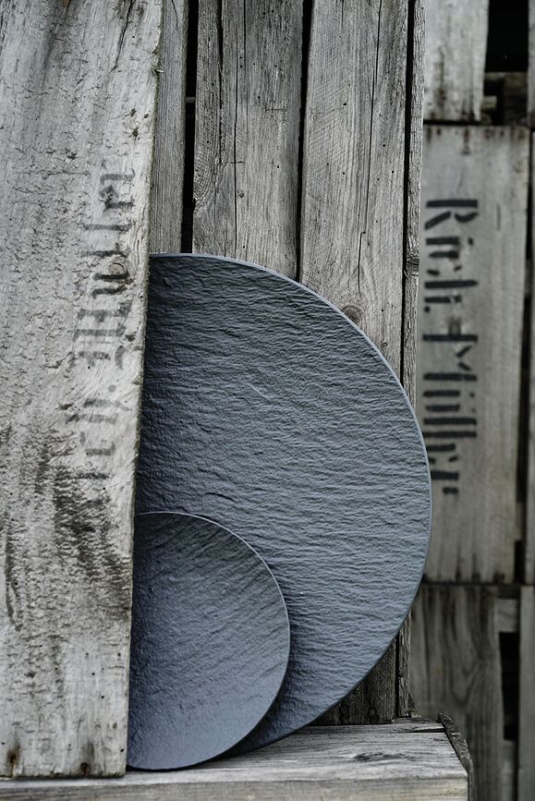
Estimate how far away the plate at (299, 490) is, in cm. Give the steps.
Edges: (152, 255), (348, 695)
Real size ≈ 30.6 cm
Size in the image = √((348 − 152)² + (695 − 255)²) = 482 px
Focal length ≈ 1220 px
Distance = focal length × real size ÷ size in the image = 1220 × 30.6 ÷ 482 = 77.5 cm
